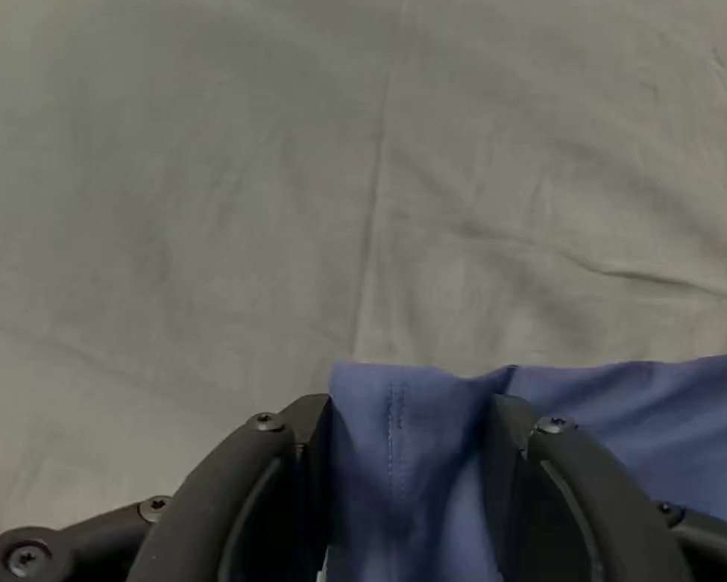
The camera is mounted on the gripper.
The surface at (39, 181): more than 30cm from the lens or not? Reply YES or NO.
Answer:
NO
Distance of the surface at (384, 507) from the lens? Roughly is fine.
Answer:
9cm.
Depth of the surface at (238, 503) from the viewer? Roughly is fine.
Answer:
About 7cm.
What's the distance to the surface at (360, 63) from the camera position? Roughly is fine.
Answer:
Around 15cm.
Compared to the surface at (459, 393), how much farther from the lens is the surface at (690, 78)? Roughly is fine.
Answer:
That's about 6cm.
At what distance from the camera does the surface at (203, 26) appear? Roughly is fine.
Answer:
That's 16cm.
